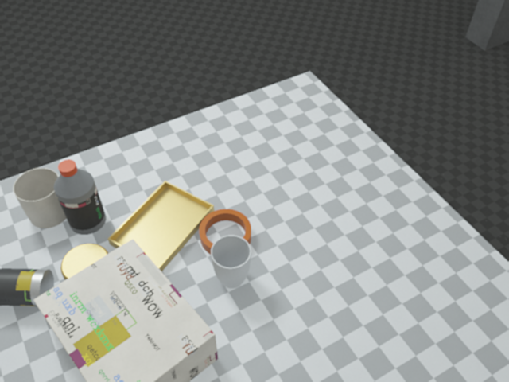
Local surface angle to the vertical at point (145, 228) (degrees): 90
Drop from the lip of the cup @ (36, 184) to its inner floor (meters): 0.08
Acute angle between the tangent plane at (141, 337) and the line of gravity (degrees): 90
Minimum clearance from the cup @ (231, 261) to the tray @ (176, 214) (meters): 0.09
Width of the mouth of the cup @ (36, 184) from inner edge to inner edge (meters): 0.08
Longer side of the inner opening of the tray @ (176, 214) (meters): 0.16
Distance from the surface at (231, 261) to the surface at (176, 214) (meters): 0.16
